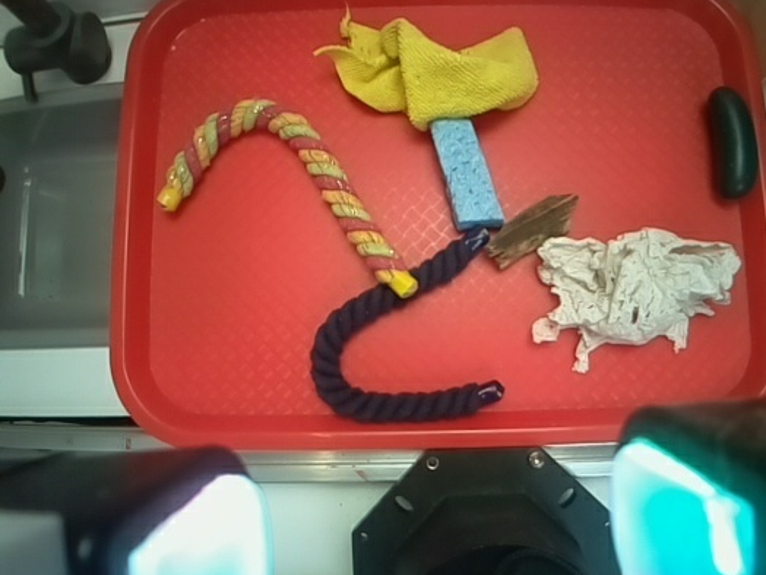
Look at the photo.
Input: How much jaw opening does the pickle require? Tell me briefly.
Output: 2.6 centimetres or so.
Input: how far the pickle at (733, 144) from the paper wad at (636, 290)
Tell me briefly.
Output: Around 11.7 centimetres.
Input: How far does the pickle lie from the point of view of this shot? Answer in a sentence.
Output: It's 28.4 centimetres away.
